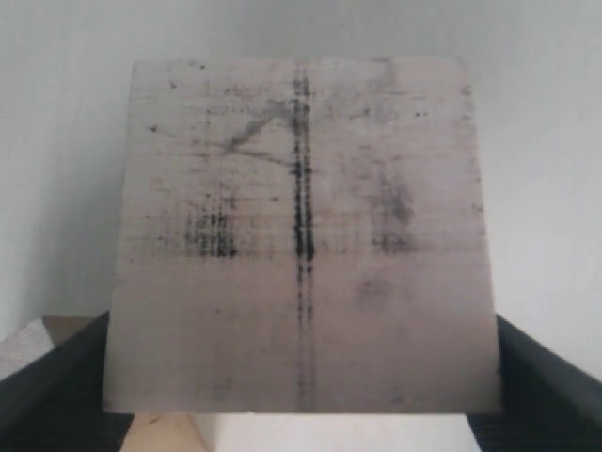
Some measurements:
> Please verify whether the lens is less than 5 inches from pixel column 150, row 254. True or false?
True
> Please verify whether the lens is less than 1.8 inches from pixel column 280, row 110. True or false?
False
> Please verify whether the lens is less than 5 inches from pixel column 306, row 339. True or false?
True
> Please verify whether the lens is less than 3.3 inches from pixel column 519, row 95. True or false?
False
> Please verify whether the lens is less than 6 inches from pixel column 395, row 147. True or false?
True
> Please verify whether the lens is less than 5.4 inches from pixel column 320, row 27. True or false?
False
